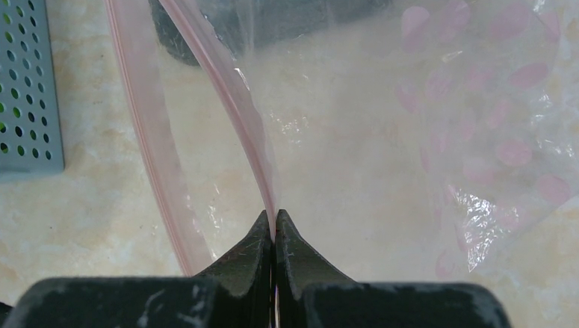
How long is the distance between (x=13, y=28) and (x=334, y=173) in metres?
0.288

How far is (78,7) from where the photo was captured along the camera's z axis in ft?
0.996

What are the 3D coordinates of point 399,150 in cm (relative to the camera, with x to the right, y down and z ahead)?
(10.3, -1.3, 30.5)

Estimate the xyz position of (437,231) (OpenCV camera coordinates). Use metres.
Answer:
(0.137, 0.063, 0.300)

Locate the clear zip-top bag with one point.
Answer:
(385, 139)

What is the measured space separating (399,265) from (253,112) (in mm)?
195

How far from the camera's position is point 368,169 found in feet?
0.993

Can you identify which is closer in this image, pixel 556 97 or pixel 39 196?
pixel 39 196

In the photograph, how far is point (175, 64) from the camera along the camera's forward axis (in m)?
0.303

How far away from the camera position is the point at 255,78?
0.305 m

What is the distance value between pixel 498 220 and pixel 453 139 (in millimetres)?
86

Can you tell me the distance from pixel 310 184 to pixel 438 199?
0.398ft

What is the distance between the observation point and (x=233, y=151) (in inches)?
11.80

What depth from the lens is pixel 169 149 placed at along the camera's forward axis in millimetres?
297

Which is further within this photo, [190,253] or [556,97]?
[556,97]

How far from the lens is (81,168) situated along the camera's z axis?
294 mm

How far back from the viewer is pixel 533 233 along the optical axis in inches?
11.97
